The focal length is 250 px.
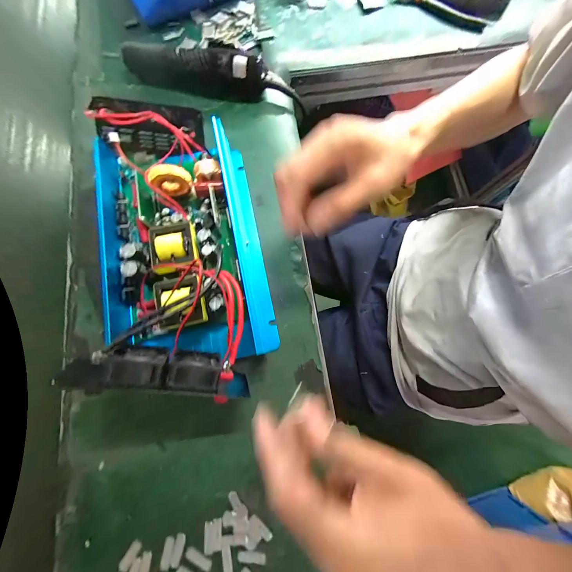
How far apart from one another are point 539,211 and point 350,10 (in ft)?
1.349

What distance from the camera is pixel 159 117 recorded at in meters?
0.268

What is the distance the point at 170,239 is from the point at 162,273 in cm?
3.5

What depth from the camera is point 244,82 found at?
329 millimetres

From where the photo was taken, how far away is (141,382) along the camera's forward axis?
0.594 ft

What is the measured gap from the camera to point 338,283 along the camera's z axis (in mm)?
527

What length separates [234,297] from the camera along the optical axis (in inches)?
9.77

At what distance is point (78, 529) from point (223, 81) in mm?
518

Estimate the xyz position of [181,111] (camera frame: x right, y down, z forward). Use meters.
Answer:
(-0.126, -0.211, 0.302)

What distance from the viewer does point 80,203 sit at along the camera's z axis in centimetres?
31.0

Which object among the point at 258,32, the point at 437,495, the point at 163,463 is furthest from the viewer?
the point at 258,32

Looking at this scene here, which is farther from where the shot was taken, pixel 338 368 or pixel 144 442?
pixel 338 368

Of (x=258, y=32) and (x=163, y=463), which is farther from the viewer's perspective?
(x=258, y=32)

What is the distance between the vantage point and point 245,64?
1.043ft

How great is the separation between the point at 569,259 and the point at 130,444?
424 mm

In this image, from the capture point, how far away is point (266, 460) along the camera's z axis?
14.9 cm

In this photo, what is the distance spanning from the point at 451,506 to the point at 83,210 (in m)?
0.440

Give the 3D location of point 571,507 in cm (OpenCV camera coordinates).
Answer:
(82.9, 64.3, 72.5)

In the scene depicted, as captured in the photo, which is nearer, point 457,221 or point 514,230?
point 514,230

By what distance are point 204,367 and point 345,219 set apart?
0.164m

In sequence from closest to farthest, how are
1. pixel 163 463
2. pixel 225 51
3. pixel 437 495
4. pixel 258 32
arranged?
pixel 437 495
pixel 163 463
pixel 225 51
pixel 258 32

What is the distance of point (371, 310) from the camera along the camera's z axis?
442mm

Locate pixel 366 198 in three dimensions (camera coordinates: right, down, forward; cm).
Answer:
(6.5, -7.1, 20.1)
